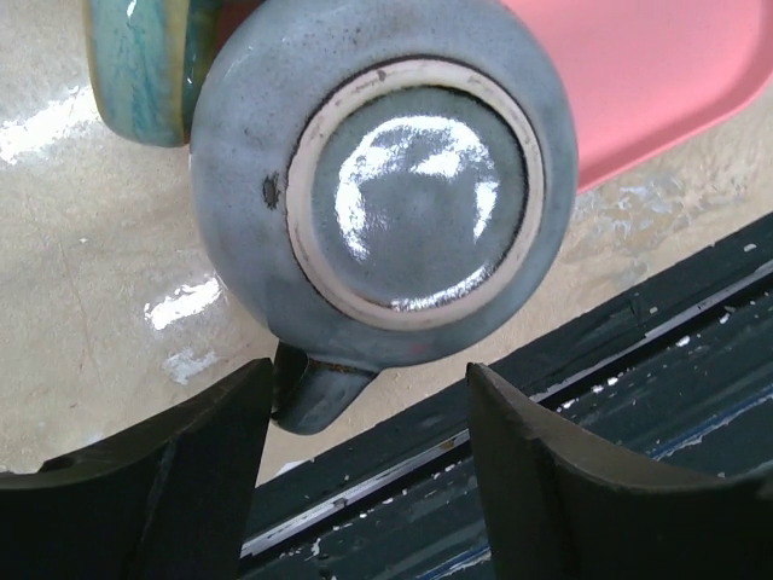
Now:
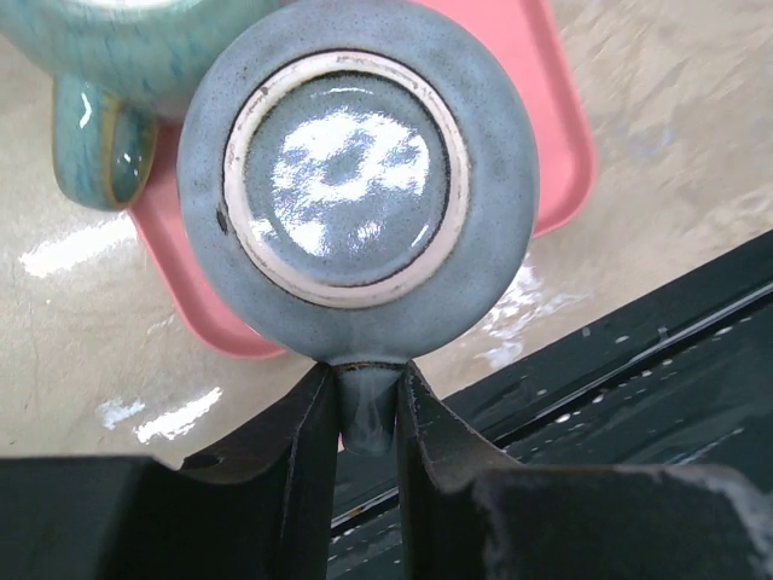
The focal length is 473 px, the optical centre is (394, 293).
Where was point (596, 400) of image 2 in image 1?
[722, 320]
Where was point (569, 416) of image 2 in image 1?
[690, 339]
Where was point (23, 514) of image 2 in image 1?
on the gripper
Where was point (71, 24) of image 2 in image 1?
out of view
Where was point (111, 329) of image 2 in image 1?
[168, 270]
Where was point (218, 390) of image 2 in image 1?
hidden
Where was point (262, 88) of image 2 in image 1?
moved
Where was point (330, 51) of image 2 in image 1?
moved
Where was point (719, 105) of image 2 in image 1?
out of view
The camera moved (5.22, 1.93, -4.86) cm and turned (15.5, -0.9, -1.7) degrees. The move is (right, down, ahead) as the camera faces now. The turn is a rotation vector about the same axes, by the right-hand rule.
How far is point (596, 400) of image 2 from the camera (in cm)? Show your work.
Same point in image 1: (722, 320)
Lens distortion: small
Without the rotation = (722, 320) rotated by (-15.5, 0.9, 1.7) degrees = (750, 466)
Disparity in x = 750 - 596 = 154 px
Pixels from centre = 750 - 394 = 356 px
Depth = (focal length * move right - pixels from centre * move ahead) / disparity = (473 * 5.22 - 356 * (-4.86)) / 154 = (2469.06 - (-1730.16)) / 154 = 4199.22 / 154 = 27.3 cm
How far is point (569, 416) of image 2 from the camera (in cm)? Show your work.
Same point in image 1: (690, 339)
Lens distortion: small
Without the rotation = (690, 339) rotated by (-15.5, 0.9, 1.7) degrees = (718, 486)
Disparity in x = 718 - 569 = 149 px
Pixels from centre = 718 - 394 = 324 px
Depth = (focal length * move right - pixels from centre * move ahead) / disparity = (473 * 5.22 - 324 * (-4.86)) / 149 = (2469.06 - (-1574.64)) / 149 = 4043.7 / 149 = 27.1 cm
